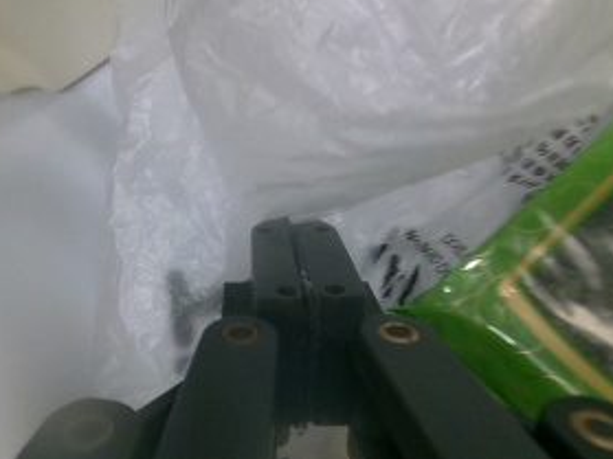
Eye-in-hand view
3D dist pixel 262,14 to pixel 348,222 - 7 cm
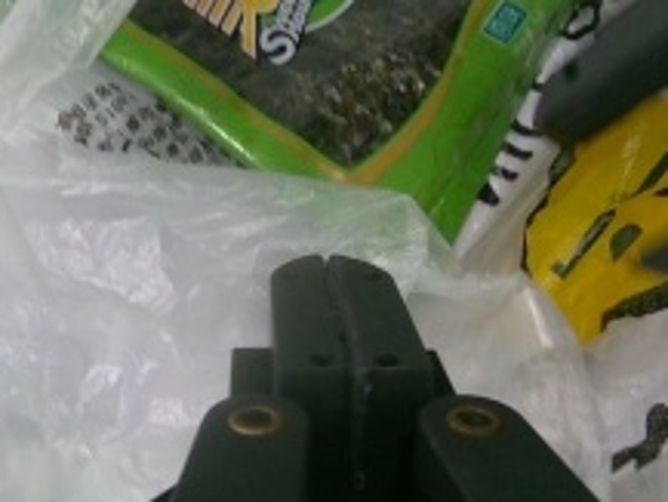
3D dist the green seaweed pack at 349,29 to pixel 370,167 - 4 cm
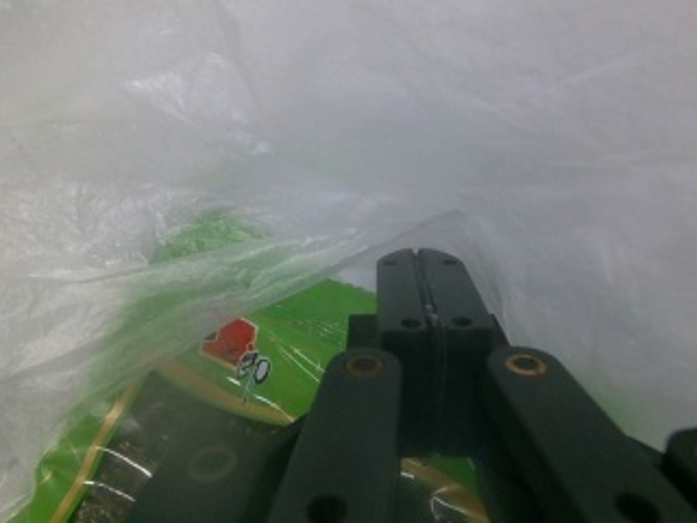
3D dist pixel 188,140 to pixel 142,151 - 2 cm
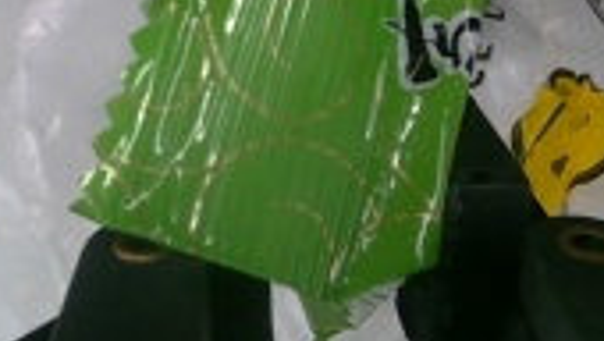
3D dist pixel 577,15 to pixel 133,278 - 31 cm
